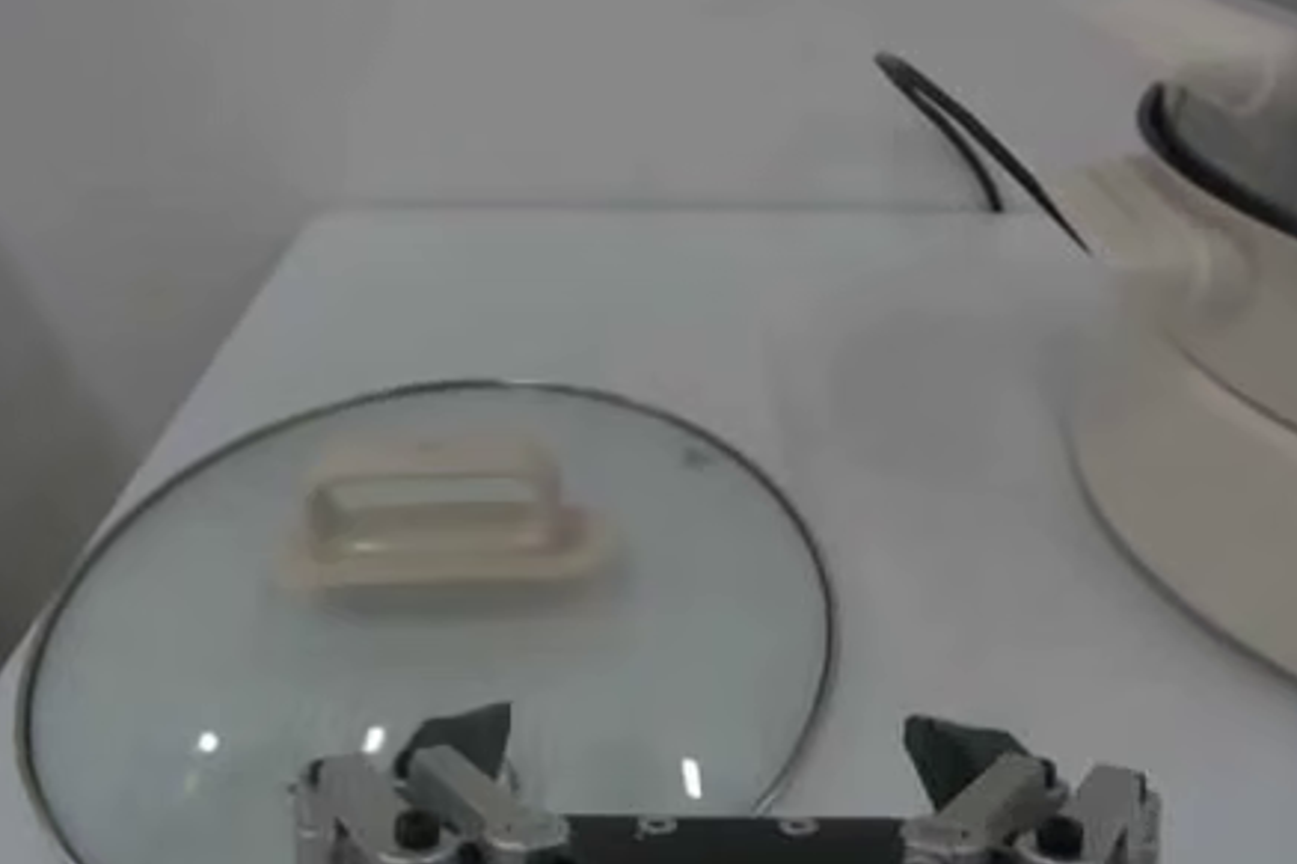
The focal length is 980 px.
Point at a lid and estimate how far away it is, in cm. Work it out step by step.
Pixel: (464, 544)
Opposite edges: (33, 795), (793, 512)
Span in pixels = √((793 - 33)² + (795 - 512)²) = 811 px
Actual span ≈ 27.9 cm
Distance = focal length × actual span / span in pixels = 980 × 27.9 / 811 = 33.7 cm
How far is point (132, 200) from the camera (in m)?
0.635
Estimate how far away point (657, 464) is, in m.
0.423
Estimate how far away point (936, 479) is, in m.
0.429
